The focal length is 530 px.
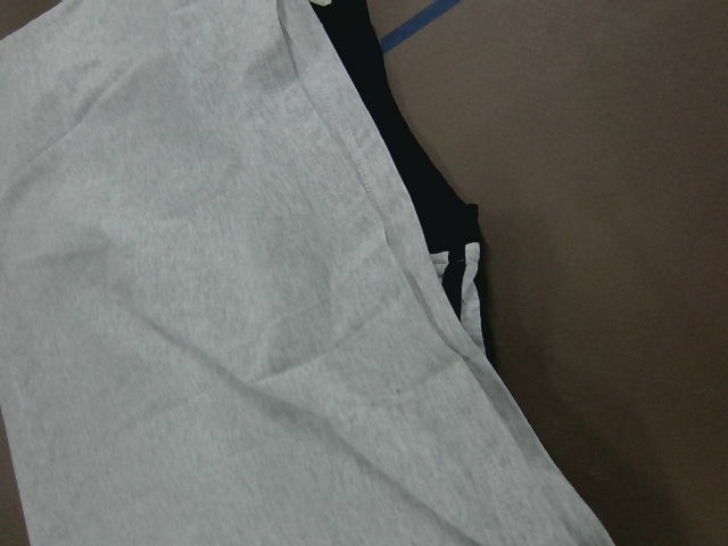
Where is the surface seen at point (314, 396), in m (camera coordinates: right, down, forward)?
(-0.027, 0.067, 0.283)

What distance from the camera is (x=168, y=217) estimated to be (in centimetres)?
34.9

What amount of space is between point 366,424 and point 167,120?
0.818ft

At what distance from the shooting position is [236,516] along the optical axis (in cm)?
29.5

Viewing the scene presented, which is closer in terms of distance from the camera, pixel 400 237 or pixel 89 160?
pixel 400 237

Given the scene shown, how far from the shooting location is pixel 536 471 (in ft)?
0.793

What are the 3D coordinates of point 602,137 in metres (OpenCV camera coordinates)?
(0.115, -0.065, 0.255)

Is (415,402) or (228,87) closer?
(415,402)

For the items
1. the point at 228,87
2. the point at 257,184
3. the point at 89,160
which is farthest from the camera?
the point at 89,160

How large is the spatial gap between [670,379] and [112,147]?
1.244ft

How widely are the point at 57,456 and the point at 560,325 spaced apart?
0.333 m

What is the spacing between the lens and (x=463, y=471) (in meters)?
0.251

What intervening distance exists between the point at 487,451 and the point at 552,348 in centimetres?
5.7

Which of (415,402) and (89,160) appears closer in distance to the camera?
(415,402)

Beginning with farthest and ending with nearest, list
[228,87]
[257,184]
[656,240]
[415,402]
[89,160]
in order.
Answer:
1. [89,160]
2. [228,87]
3. [257,184]
4. [415,402]
5. [656,240]

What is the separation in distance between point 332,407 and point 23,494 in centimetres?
24.7

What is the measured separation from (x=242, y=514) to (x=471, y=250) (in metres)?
0.192

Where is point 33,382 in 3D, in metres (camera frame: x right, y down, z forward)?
(-0.236, 0.079, 0.374)

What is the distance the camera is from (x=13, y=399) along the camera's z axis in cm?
37.9

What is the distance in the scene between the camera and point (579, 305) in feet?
0.813

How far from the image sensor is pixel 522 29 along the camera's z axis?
279mm

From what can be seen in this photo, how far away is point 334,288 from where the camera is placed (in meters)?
0.295

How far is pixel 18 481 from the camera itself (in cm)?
36.4
